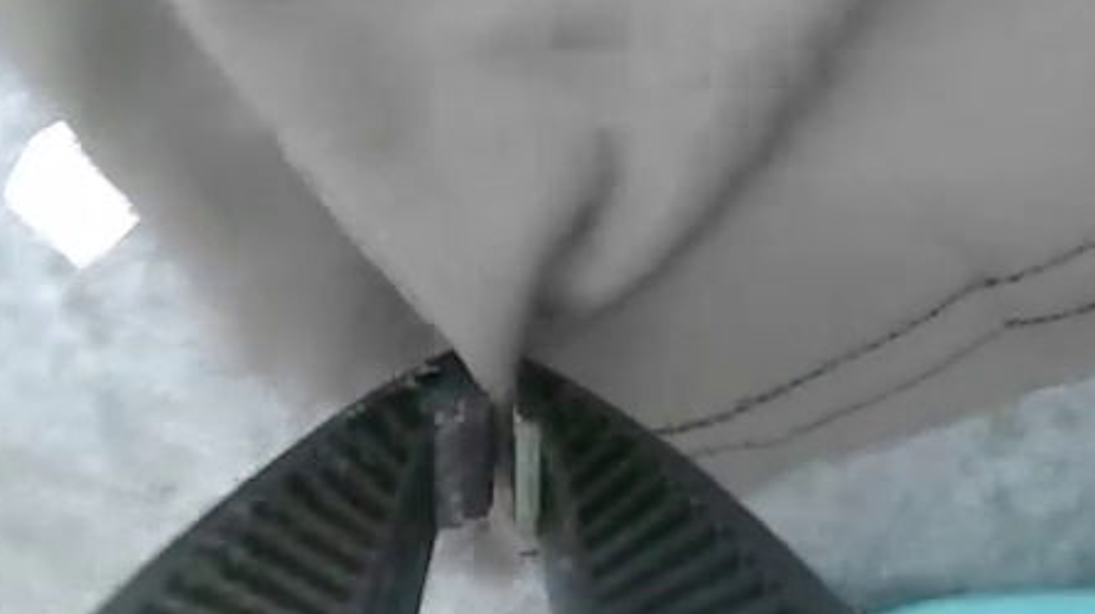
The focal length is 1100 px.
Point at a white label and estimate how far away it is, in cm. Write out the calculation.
Position in the image: (69, 197)
Opposite edges: (23, 152), (115, 244)
Size in the image = sqrt((115 - 23)**2 + (244 - 152)**2) = 130 px
Physical size ~ 1.7 cm
Distance = focal length * physical size / size in the image = 1100 * 1.7 / 130 = 14.4 cm
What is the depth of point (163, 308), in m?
0.161
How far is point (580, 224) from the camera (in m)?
0.137
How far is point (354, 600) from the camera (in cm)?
9.1
